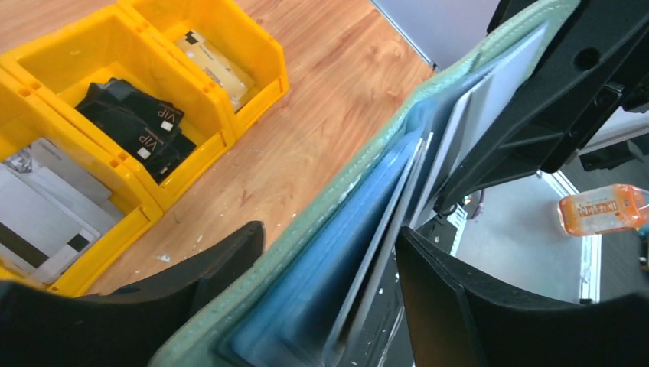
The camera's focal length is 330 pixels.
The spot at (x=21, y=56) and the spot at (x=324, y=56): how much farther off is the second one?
0.291m
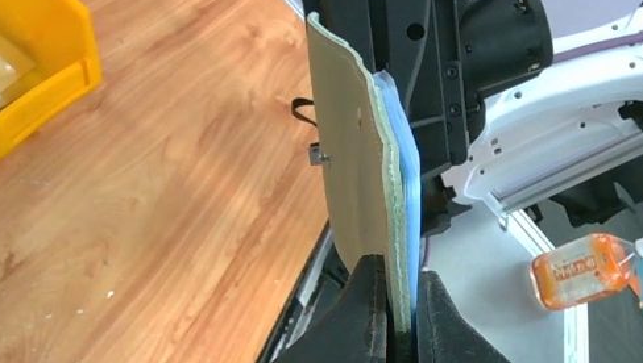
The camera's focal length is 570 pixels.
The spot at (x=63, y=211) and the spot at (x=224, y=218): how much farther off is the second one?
0.097m
